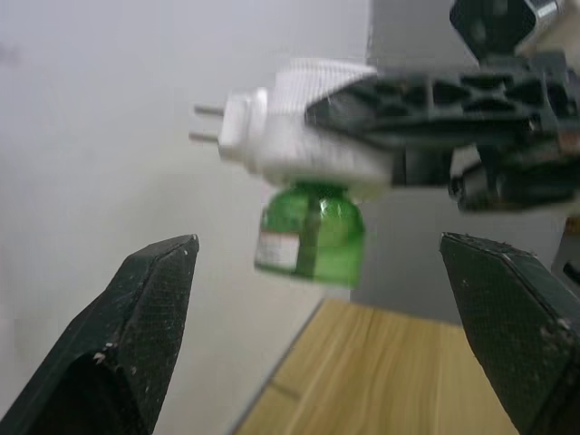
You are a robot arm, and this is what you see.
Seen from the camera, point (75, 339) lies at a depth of 6 cm.
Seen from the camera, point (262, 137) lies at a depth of 12 cm.
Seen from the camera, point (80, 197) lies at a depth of 18 cm.
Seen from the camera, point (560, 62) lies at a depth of 11 cm.
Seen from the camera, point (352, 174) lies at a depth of 12 cm.
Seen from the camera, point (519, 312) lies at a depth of 7 cm.
